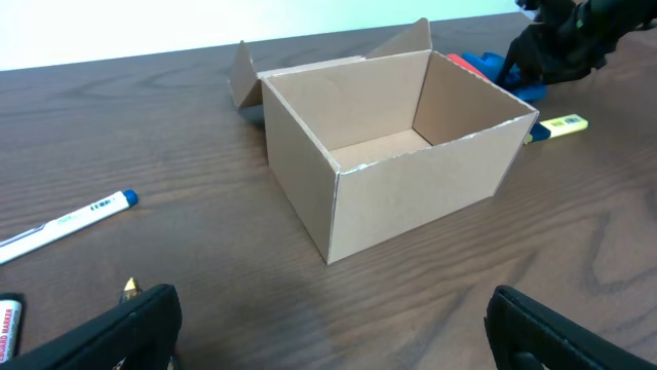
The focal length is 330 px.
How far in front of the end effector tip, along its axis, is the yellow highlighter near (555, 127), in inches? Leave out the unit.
13.2
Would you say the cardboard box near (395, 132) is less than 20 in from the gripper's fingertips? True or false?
true
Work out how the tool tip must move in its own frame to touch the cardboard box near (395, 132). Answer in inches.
3.1 to the right; 1.9 down; 12.8 forward
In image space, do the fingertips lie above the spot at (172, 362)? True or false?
true
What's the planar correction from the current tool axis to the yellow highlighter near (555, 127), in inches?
11.1 to the right; 1.8 down
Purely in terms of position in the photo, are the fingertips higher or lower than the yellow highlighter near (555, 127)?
lower
